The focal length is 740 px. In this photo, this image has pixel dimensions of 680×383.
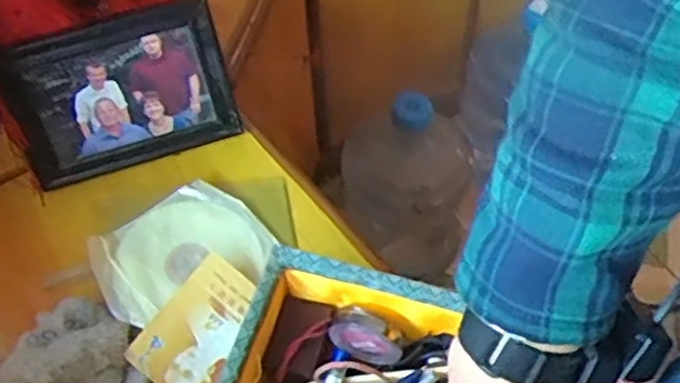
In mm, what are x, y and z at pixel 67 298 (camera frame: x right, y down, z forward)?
(-214, 84, 574)

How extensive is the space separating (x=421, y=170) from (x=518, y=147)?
2.626ft

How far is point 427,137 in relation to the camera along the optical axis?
111.7cm

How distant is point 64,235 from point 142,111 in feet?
0.430

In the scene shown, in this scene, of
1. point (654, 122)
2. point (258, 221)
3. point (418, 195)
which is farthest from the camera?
point (418, 195)

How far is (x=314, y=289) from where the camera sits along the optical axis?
1.663 ft

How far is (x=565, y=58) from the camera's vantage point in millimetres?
318

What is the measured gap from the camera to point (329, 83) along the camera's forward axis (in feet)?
3.987

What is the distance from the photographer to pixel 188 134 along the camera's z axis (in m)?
0.656

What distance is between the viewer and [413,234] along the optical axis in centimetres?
119.8

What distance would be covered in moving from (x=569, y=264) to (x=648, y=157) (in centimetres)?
5.8

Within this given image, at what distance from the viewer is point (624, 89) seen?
0.306 metres

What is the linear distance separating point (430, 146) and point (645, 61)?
32.73 inches

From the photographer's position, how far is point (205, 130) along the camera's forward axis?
657mm

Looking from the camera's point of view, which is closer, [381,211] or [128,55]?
[128,55]

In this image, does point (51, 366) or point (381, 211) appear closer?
point (51, 366)

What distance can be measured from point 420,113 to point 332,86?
203mm

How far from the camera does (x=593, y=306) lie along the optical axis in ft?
1.155

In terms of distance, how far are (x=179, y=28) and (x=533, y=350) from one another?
39.2 cm

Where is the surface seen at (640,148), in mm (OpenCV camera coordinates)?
(127, -18, 316)

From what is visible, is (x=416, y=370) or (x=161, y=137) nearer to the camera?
(x=416, y=370)

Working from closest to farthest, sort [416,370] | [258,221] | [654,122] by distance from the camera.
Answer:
[654,122] < [416,370] < [258,221]

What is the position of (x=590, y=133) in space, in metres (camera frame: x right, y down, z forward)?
(0.107, -0.025, 0.320)
